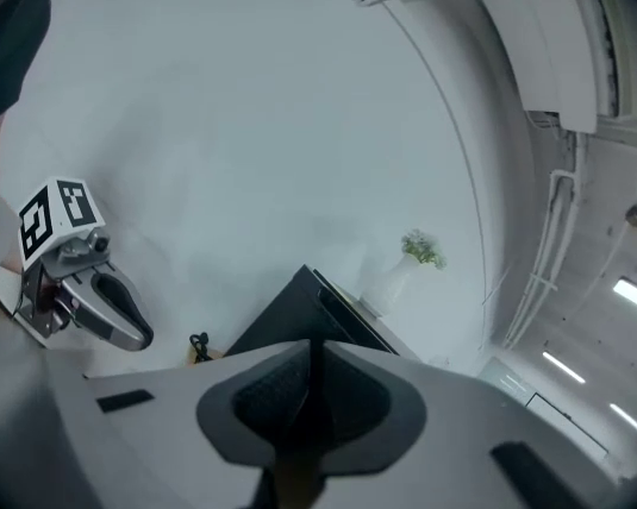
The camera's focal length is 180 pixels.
[request] Tell me whether the spot at pixel x=444, y=339 is closer to the camera than the spot at pixel x=366, y=159. Yes or no?
[reply] No.
[request] Tell me whether the spot at pixel x=391, y=175 is closer to the camera than the spot at pixel x=287, y=163. Yes or no?
[reply] No.
[request] Tell me whether the spot at pixel x=172, y=217 is closer to the camera than the spot at pixel x=472, y=294. Yes or no?
[reply] Yes.
[request] please estimate depth for the spot at pixel x=292, y=251
Tell me briefly.
[reply] About 57.0cm.
